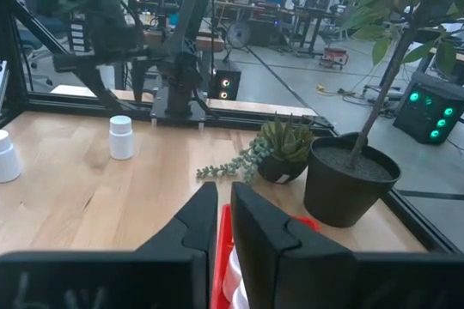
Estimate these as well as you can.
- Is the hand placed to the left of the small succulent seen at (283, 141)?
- yes
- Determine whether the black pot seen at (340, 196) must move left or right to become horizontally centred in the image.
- left
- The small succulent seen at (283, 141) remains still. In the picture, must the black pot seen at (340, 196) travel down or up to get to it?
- up
